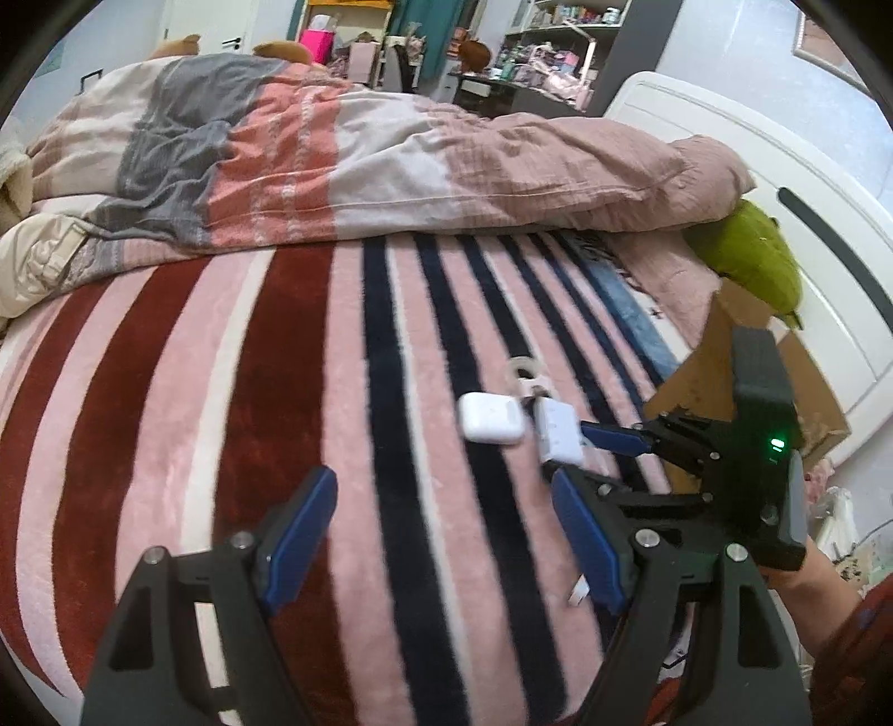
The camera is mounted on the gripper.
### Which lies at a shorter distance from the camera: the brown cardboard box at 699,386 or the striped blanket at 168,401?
The striped blanket.

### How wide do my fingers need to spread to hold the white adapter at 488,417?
5.4 centimeters.

